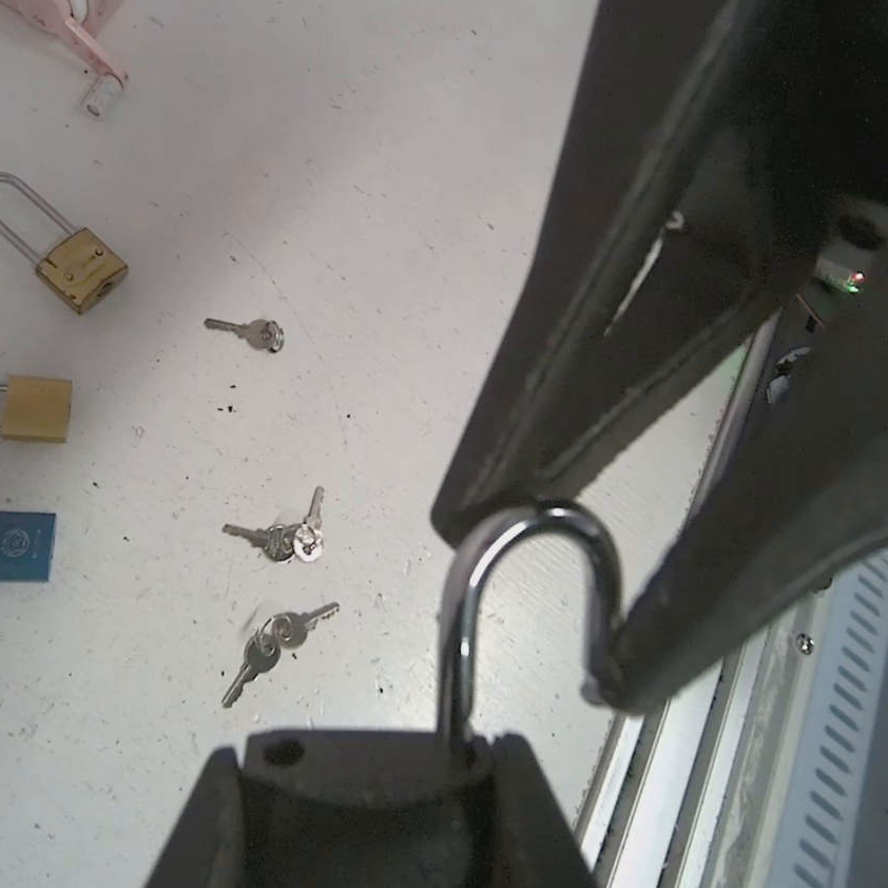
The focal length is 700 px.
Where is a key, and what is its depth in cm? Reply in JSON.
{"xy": [262, 333], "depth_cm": 33.7}
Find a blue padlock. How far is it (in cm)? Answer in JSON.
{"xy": [16, 548], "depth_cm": 26.7}
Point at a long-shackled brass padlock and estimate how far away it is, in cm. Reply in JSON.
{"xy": [79, 268], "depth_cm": 31.2}
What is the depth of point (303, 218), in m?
0.371
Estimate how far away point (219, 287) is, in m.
0.342
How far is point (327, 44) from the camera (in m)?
0.419
